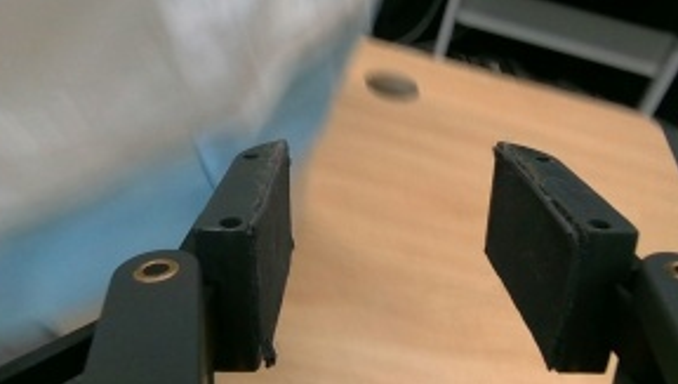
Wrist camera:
**Question:** Estimate the distance between the camera and the surface at (x=323, y=149).
**Answer:** Approximately 14.4 in

**Question:** Estimate the distance between the camera and the surface at (x=592, y=114).
**Answer:** Approximately 18.7 in

**Question:** What's the distance to the surface at (x=523, y=10) from the camera position?
**Answer:** Approximately 66.2 in

**Question:** is the surface at (x=568, y=50) behind the surface at (x=469, y=57) depth-wise
**Answer:** Nope

